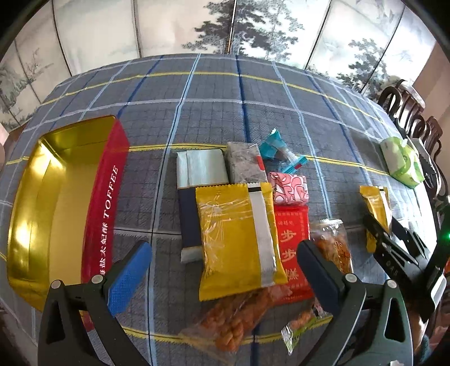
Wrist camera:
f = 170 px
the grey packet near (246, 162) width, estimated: 3.9cm
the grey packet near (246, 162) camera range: 17.9cm
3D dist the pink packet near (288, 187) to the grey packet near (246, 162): 5.2cm
